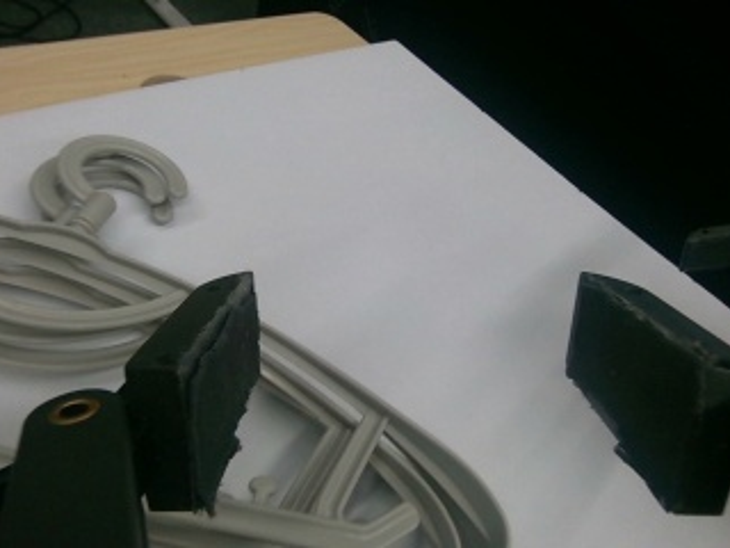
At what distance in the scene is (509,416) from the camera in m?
0.281

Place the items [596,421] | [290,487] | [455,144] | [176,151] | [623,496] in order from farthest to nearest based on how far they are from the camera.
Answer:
[455,144], [176,151], [596,421], [623,496], [290,487]

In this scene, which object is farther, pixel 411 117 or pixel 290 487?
pixel 411 117

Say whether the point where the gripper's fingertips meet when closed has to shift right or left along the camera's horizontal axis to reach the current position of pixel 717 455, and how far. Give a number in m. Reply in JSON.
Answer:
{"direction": "right", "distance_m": 0.038}

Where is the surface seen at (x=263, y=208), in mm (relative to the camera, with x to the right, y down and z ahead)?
(-66, -42, 323)

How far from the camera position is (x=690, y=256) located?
0.857 ft

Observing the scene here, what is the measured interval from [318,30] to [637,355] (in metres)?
0.533

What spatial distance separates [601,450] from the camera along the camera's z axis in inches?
11.21

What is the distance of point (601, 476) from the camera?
275 mm

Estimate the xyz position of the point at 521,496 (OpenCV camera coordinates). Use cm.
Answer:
(8.0, 11.4, 25.3)

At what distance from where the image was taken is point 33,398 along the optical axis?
0.212m

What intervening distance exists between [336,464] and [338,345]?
0.267 ft

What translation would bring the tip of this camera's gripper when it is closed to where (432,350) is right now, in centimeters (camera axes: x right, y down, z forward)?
(2.9, 3.8, 18.0)

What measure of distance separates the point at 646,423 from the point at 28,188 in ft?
1.031

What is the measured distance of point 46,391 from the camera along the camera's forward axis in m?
0.215

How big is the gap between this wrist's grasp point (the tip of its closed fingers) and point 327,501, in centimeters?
11.5

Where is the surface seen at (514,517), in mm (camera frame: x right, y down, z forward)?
(74, 121, 244)

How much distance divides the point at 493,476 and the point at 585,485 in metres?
0.056

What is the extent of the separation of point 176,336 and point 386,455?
0.164 metres

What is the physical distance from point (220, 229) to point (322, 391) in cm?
13.1

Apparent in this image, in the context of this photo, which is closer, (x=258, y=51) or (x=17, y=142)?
(x=17, y=142)

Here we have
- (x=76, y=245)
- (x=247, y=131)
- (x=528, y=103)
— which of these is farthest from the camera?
(x=528, y=103)

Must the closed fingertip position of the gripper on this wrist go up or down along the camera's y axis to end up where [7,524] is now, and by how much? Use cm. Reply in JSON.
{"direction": "down", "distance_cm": 1.8}

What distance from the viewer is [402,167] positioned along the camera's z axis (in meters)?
0.397

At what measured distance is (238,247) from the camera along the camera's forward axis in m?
0.297

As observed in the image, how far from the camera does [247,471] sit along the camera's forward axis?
22.0cm
